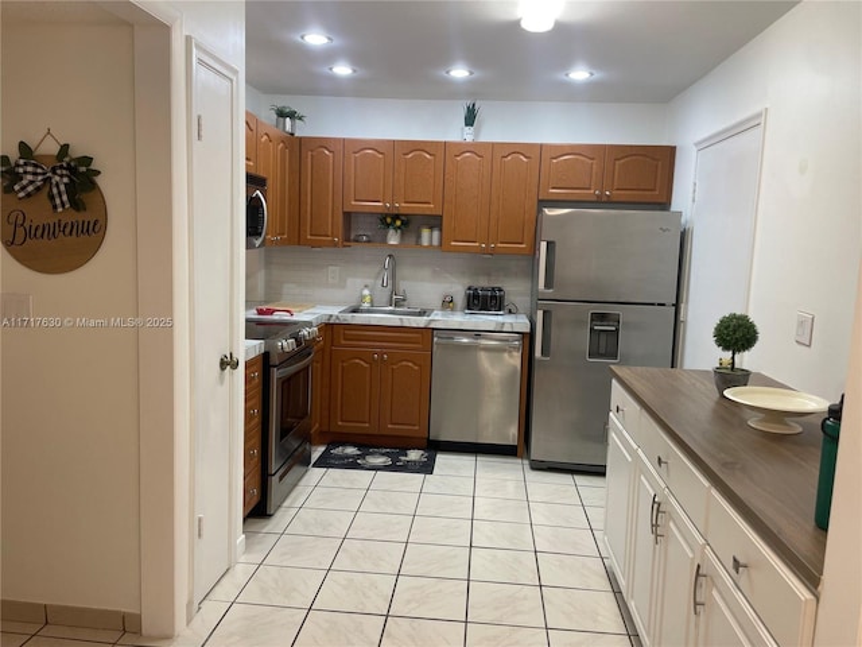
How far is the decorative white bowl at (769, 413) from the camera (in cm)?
192.6
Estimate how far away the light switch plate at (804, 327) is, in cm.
242.0
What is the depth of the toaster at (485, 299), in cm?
471.1
